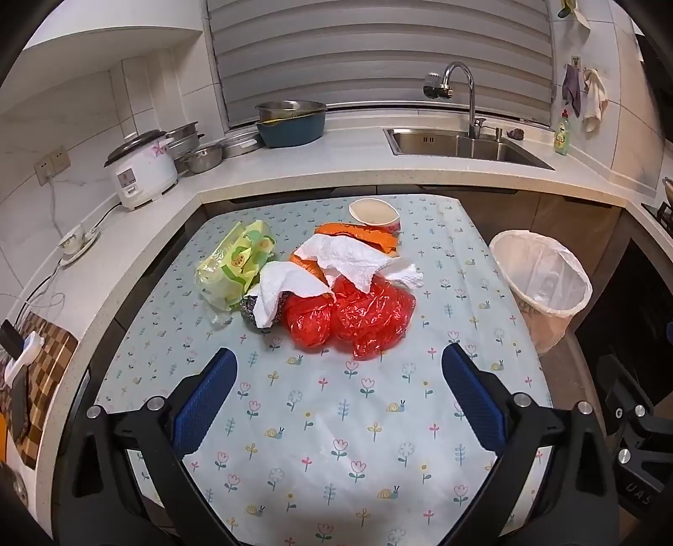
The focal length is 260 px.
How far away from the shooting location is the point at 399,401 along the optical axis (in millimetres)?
253

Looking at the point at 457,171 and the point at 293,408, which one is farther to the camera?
the point at 457,171

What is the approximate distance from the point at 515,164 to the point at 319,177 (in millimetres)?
592

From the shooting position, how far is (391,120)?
973 millimetres

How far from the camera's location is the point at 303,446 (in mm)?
226

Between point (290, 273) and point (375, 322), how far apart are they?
12.8cm

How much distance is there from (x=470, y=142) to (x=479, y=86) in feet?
1.089

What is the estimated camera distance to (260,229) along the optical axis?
0.387 m

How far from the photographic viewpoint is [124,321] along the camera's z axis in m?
0.395

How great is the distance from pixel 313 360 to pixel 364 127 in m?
1.032

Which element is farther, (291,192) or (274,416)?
(291,192)

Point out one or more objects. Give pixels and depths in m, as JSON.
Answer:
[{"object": "green snack packet", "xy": [235, 264], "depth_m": 0.336}, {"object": "sink", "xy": [459, 143], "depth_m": 0.922}, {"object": "rice cooker", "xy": [140, 167], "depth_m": 0.596}, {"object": "paper cup", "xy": [374, 214], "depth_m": 0.427}, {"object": "blue basin", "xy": [292, 122], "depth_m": 0.781}, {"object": "crumpled red plastic bag", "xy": [358, 315], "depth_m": 0.278}]

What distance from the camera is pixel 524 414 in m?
0.056

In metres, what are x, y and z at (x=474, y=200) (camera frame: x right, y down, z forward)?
(0.374, -0.198, 0.618)

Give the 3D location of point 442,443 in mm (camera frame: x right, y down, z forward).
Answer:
(108, 176, 208)

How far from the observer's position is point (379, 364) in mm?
293

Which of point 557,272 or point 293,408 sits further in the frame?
point 557,272

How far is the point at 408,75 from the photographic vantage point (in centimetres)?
86.2
